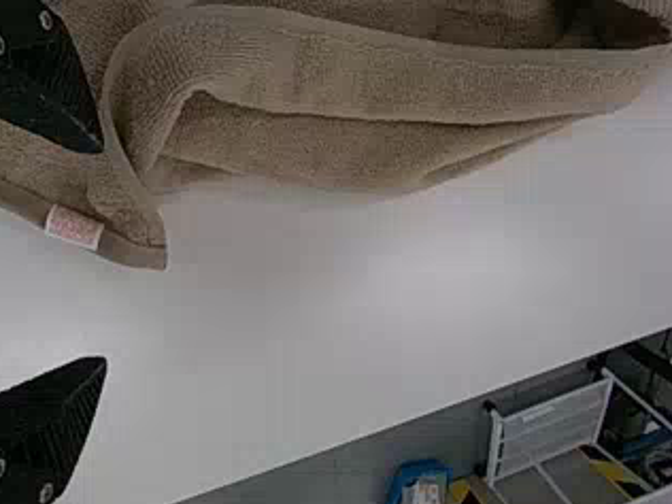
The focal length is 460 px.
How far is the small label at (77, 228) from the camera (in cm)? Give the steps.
Actual span ≈ 2.7 cm
Edges: (48, 219), (100, 236)
Apparent span = √((100 - 48)² + (236 - 219)²) = 55 px
Distance = focal length · actual span / apparent span = 460 · 2.7 / 55 = 22.6 cm
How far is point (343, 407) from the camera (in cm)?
39.2
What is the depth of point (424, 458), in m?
1.85
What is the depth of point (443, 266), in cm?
36.8
